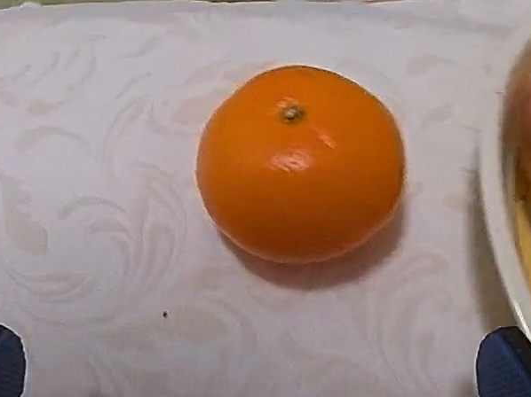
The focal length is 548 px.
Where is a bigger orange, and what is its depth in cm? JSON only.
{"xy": [301, 165], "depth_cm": 13.4}
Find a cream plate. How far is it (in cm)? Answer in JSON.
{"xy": [499, 213], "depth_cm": 13.1}
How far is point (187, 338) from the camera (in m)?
0.15
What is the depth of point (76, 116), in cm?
19.9
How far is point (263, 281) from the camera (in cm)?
16.3
